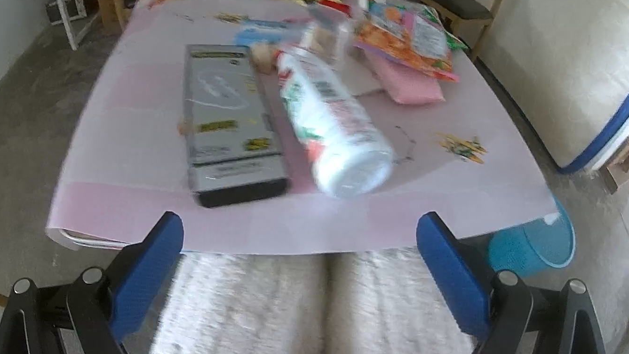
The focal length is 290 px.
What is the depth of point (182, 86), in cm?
33.1
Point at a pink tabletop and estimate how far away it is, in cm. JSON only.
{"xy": [438, 178], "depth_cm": 27.4}
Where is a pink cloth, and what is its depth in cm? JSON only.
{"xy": [414, 91], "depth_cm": 33.0}
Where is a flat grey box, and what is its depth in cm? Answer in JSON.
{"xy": [228, 117], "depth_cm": 26.5}
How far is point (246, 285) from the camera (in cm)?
21.6
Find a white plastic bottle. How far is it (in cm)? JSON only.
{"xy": [334, 122], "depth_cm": 22.7}
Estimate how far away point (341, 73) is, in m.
0.342
